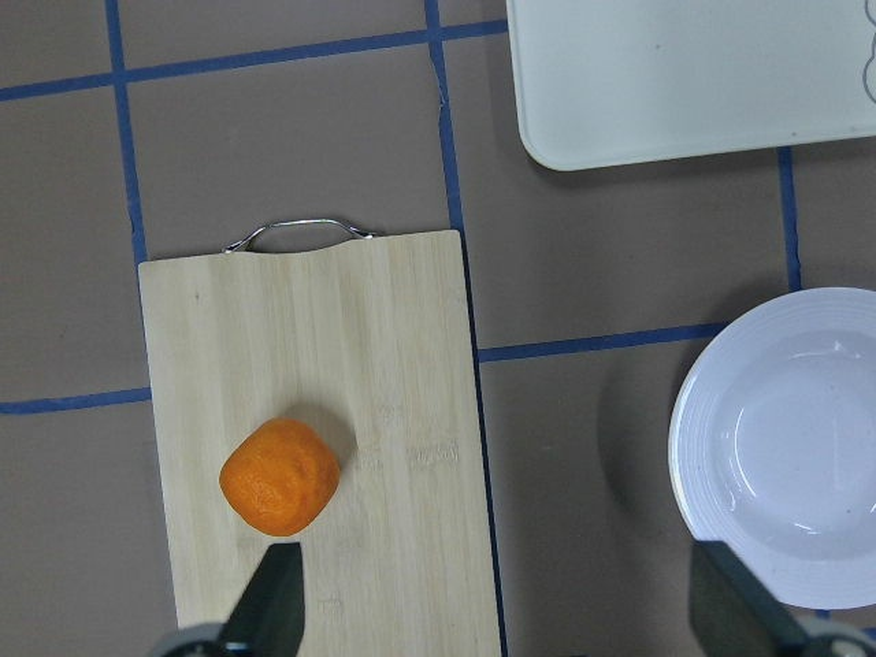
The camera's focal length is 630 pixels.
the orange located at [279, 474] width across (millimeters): 71
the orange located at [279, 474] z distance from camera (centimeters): 41.1
